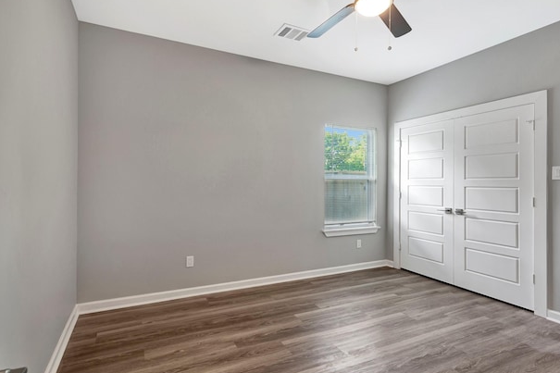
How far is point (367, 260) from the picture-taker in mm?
4633

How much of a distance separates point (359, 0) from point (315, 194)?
8.50 ft

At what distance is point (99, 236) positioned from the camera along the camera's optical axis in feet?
9.84

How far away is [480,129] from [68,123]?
4.30 m

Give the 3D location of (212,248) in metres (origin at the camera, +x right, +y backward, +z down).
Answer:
(-0.81, -3.54, 0.74)

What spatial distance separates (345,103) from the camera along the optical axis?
4.44 metres

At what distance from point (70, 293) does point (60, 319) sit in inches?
17.2

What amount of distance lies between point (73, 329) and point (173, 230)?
1.23 metres

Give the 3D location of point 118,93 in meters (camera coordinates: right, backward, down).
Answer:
(-1.67, -3.07, -0.97)

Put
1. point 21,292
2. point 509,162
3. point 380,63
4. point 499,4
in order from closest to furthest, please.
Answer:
point 21,292
point 499,4
point 509,162
point 380,63

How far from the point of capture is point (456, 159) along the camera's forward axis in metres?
3.78

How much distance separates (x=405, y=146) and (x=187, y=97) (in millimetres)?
3170

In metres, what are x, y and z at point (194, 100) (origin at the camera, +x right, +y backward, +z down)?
(-0.98, -3.42, -1.00)

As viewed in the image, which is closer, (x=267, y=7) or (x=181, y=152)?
(x=267, y=7)

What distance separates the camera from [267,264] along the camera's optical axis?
3874 millimetres

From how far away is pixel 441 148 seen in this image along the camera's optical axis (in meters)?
3.97

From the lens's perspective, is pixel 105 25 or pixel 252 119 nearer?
pixel 105 25

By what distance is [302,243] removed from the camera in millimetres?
4114

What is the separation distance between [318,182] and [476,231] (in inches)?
79.1

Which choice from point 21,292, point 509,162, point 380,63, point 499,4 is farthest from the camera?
point 380,63

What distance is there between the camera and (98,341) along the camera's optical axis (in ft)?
8.01

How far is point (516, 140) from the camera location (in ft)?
10.5

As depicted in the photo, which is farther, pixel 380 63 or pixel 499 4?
pixel 380 63
